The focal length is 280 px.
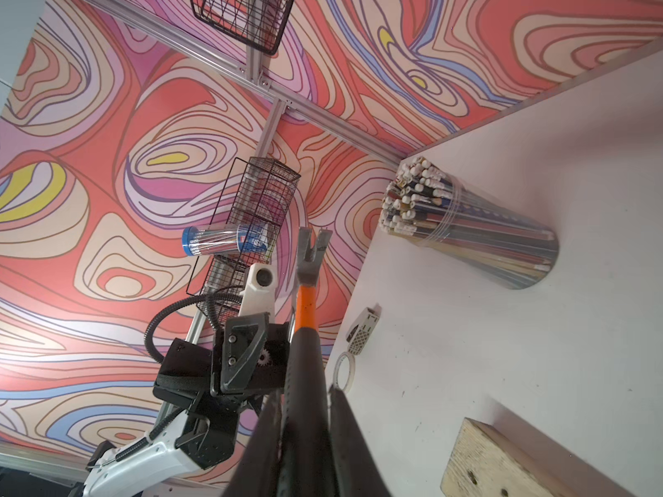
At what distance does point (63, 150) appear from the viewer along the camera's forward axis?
0.57 metres

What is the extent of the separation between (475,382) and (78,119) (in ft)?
2.89

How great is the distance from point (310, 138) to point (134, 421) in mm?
813

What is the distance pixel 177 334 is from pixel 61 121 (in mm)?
519

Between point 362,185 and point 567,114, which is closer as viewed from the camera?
point 567,114

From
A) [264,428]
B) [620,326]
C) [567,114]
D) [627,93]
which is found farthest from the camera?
[567,114]

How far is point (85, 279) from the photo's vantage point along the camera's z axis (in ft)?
1.96

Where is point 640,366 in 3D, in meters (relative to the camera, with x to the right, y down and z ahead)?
(0.252, 0.091, 0.251)

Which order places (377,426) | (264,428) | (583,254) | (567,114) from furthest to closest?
1. (377,426)
2. (567,114)
3. (583,254)
4. (264,428)

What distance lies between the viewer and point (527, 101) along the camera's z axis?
1.592ft

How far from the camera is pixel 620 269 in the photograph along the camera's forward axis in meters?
0.29

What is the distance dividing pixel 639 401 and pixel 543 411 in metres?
0.07

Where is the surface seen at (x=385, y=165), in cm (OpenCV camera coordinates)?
(15.2, -22.5, 83.0)

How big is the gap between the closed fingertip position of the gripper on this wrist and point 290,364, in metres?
0.02

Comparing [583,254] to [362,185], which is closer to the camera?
[583,254]

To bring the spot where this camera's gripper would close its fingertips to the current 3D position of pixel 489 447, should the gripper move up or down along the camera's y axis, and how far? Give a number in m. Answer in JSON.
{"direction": "down", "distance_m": 0.135}

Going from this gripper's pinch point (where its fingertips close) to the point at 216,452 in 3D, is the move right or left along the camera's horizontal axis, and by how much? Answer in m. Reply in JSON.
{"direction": "left", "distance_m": 0.146}

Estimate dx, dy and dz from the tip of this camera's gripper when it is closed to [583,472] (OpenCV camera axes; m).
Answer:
(0.221, 0.127, 0.162)

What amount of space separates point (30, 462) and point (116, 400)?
0.20 meters

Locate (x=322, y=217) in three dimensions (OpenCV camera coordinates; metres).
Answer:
(-0.029, -0.082, 0.785)

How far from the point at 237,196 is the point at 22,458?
72.8 cm

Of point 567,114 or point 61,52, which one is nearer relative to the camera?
point 567,114

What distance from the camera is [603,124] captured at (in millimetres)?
351

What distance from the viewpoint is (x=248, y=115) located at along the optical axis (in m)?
0.69

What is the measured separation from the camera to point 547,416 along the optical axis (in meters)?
0.29

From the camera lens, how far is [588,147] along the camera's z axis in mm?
355

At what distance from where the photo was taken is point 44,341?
0.58 metres
